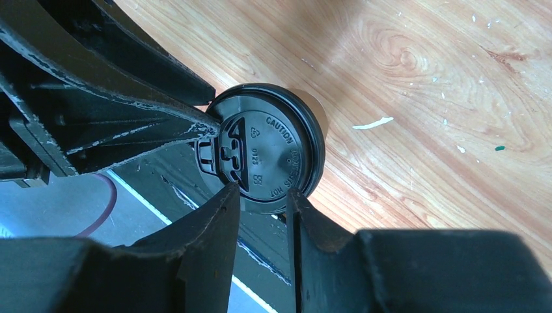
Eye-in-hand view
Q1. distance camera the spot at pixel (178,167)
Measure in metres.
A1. ~0.341 m

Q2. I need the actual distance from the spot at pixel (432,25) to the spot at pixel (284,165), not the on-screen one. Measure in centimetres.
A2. ~15.4 cm

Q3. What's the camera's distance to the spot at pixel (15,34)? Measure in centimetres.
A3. ~7.8 cm

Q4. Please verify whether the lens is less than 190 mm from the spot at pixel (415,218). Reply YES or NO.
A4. NO

